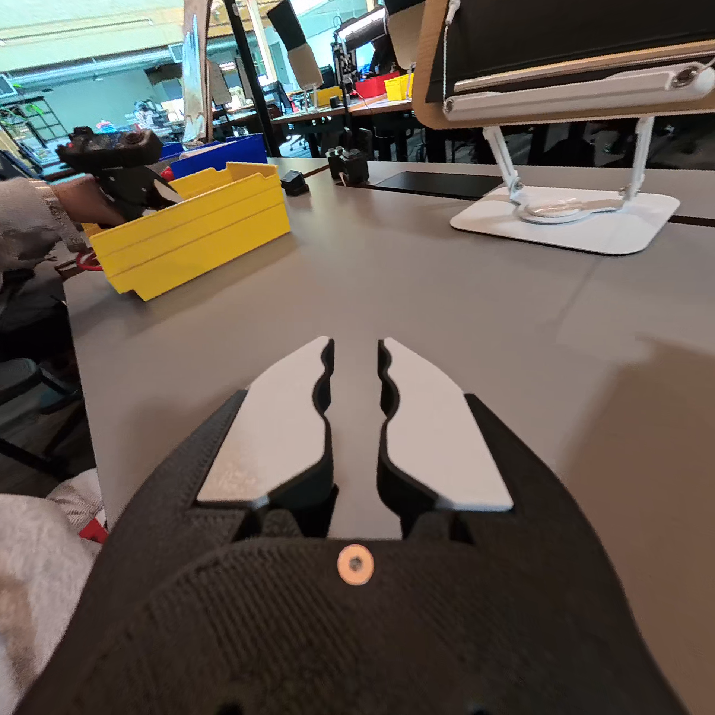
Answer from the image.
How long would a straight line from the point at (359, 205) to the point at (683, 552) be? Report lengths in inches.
23.6
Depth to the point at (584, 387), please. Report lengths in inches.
8.3
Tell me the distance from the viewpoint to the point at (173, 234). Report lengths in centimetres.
42.3
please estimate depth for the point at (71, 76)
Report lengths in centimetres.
442.6
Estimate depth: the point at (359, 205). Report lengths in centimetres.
57.6
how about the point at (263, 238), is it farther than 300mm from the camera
Yes
